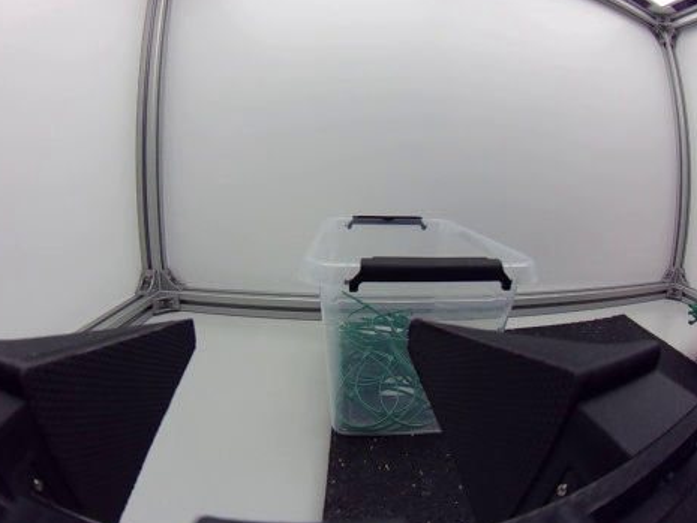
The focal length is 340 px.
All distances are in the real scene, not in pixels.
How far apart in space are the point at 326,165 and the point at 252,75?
224 mm

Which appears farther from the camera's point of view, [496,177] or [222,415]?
[496,177]

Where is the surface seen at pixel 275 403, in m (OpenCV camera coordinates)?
(-0.080, 0.165, 0.361)

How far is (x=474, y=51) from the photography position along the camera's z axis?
0.54 m

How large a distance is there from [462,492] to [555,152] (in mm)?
644

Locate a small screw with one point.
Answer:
(38, 483)

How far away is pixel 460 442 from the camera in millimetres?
78

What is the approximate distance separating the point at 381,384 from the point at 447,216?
42.3cm

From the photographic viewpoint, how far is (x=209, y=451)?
271mm

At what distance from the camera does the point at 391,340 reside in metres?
0.26

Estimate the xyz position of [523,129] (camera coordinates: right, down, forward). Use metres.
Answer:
(0.360, -0.252, 0.580)

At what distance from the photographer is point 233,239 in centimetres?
62.0

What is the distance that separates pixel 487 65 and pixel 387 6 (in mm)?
226

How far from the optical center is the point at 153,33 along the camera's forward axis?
48.2cm

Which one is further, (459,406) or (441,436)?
(441,436)

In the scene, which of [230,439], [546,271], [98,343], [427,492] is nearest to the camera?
[98,343]

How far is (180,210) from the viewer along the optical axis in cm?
60.4

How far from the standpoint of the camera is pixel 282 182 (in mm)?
597
